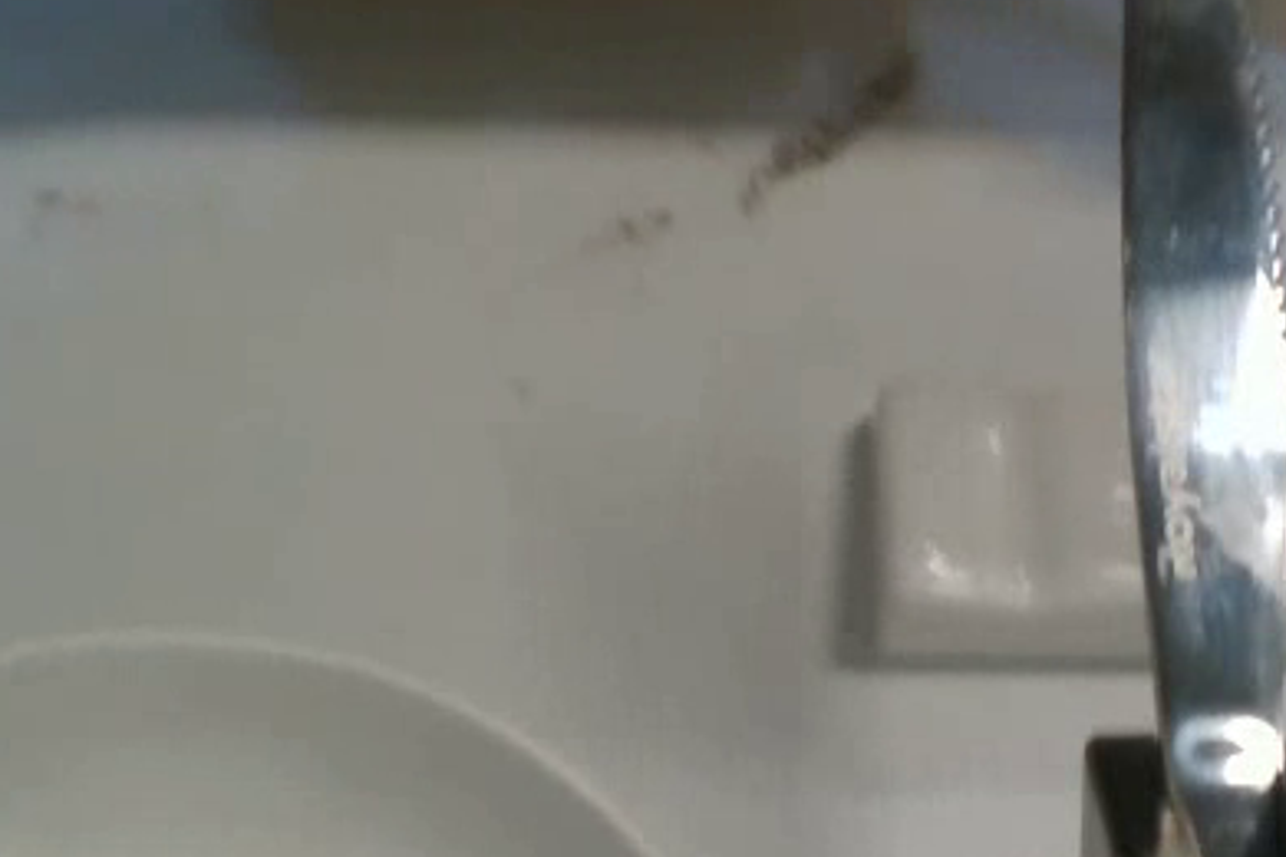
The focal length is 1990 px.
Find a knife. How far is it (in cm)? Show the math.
Location: (1208, 360)
Opposite edges: (1129, 341), (1284, 335)
Span in pixels = √((1284 - 1129)² + (341 - 335)²) = 155 px
Physical span ≈ 1.4 cm
Depth = focal length × physical span / span in pixels = 1990 × 1.4 / 155 = 18.0 cm
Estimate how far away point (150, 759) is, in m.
0.289
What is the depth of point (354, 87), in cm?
35.2
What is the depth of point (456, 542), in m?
0.324
